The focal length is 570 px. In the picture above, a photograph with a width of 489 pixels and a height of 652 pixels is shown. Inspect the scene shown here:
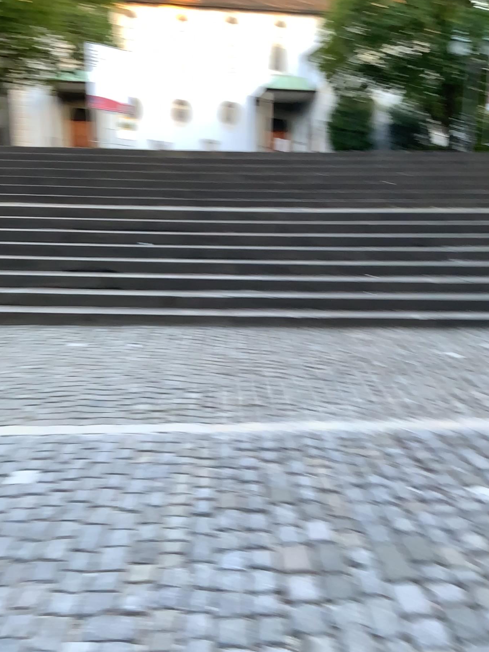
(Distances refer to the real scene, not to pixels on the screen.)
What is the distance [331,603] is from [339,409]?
2009 mm

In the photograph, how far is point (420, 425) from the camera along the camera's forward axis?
11.8ft

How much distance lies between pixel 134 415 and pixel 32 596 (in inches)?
71.6

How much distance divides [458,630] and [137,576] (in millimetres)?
1078

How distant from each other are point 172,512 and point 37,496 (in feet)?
2.11

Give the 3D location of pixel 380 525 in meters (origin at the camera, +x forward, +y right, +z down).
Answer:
(2.41, 0.57, 0.83)

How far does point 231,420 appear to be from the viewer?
366cm

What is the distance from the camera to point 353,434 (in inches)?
136

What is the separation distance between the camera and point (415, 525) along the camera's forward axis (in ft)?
7.94

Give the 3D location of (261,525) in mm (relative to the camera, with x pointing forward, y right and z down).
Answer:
(2400, 70, 831)

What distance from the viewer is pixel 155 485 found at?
2769mm

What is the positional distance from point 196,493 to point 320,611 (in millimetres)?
946

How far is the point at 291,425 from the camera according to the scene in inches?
140

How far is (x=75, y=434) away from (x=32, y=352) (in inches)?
71.6

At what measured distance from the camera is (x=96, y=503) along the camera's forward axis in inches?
101

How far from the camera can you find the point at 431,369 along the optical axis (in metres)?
4.66

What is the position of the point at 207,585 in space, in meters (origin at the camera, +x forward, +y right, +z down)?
(2.01, -0.13, 0.90)

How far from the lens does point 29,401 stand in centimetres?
394
